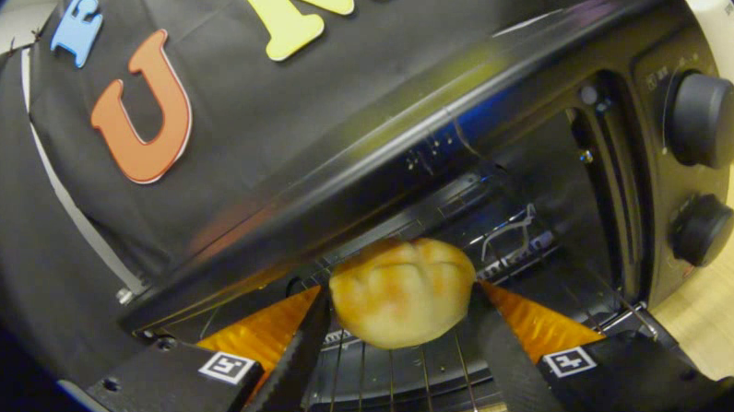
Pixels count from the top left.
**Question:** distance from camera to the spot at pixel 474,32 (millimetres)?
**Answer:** 375

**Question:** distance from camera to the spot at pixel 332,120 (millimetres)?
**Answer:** 447

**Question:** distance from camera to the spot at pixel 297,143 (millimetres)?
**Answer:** 465

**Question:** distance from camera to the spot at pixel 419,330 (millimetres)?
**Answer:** 119

